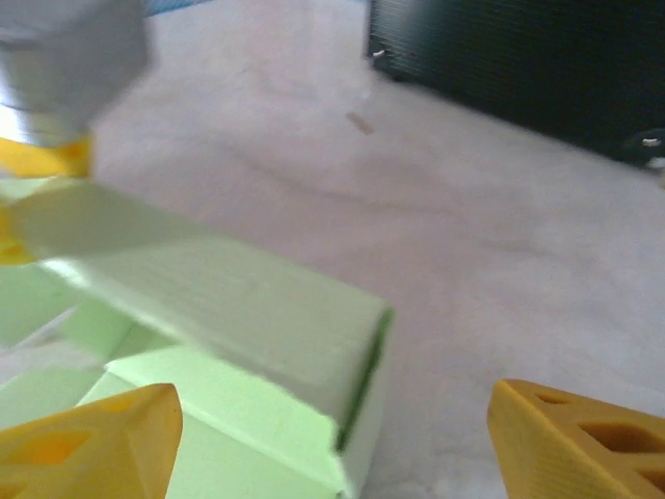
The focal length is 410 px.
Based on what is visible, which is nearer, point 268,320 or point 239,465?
point 268,320

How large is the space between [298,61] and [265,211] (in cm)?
25.2

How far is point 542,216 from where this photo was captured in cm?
30.5

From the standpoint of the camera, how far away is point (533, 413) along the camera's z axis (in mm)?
74

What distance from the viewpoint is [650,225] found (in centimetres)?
30.0

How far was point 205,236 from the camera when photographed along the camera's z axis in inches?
5.39

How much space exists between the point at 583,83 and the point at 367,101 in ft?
0.62

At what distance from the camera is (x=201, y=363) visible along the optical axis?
223mm

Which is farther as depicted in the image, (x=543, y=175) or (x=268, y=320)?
(x=543, y=175)

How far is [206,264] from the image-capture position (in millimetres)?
128

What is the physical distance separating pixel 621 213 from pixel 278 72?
1.171 ft

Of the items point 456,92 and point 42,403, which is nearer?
point 42,403

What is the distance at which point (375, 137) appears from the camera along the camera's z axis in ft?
1.22

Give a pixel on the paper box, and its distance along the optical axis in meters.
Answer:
(261, 313), 0.116 meters

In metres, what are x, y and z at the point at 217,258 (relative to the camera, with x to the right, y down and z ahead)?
(-0.035, 0.002, 0.130)

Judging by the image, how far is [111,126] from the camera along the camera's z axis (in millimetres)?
379

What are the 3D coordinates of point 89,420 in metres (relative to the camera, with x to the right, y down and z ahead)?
(-0.043, 0.031, 0.073)

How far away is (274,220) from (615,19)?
0.28 metres
